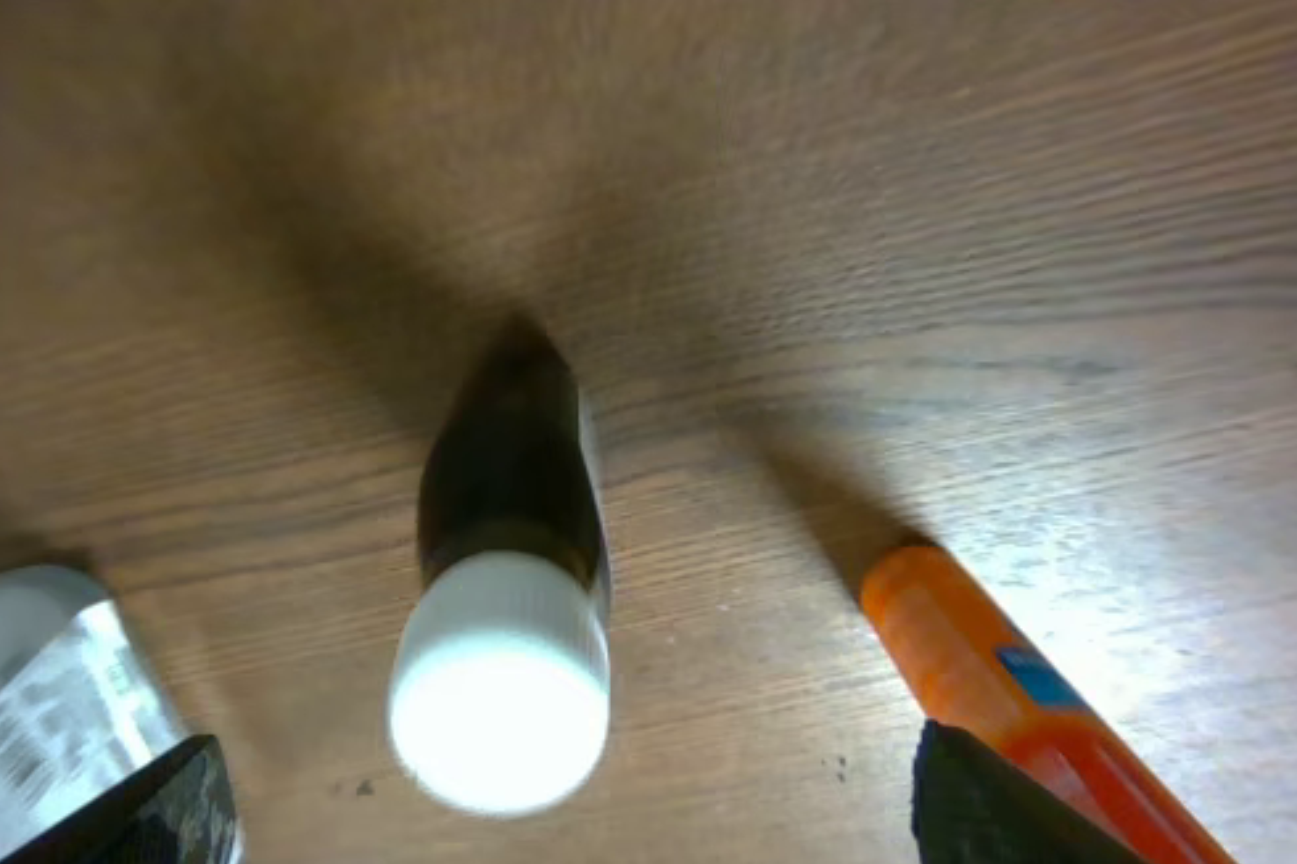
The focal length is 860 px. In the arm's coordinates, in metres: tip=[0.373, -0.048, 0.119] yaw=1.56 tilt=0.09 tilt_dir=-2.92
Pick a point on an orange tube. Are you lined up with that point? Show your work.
Orange tube: at (989, 688)
Spot straight below the gripper: (540, 706)
Error right in the picture ≈ 0.088 m
Error up in the picture ≈ -0.034 m (measured in the arm's xy plane; from this camera angle, the point appears above the landing spot)
Picture right, in the arm's axes = (cos(yaw), sin(yaw)) = (cos(1.56), sin(1.56)) = (0.011, 1.000)
Picture up, in the arm's axes = (-sin(yaw), cos(yaw)) = (-1.000, 0.011)
Move = error right × picture right + error up × picture up = 0.088 × (0.011, 1.000) + (-0.034) × (-1.000, 0.011) = (0.035, 0.088) m
Target = tip + move = (0.373, -0.048) + (0.035, 0.088) = (0.408, 0.040) m
Distance to move = √(0.035² + 0.088²) = 0.095 m
Lined up (within 0.02 m)? 0.095 ≥ 0.02, so no
